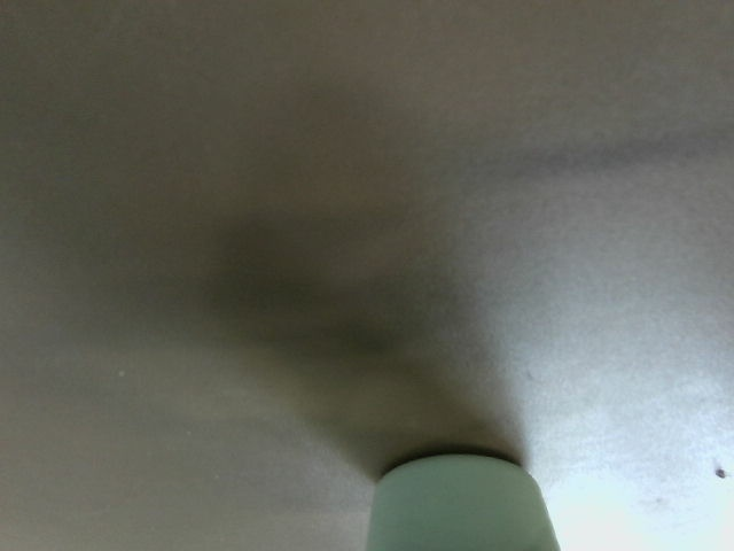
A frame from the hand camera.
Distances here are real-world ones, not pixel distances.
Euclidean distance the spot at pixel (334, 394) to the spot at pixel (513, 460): 7.0 centimetres
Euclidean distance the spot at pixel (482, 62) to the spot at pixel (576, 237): 4.2 centimetres
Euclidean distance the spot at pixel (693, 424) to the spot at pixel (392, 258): 11.2 centimetres
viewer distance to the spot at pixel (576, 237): 10.4 centimetres
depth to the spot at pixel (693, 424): 15.5 centimetres
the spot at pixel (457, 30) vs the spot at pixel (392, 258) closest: the spot at pixel (457, 30)
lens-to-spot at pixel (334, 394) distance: 14.9 centimetres
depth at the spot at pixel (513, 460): 17.6 centimetres
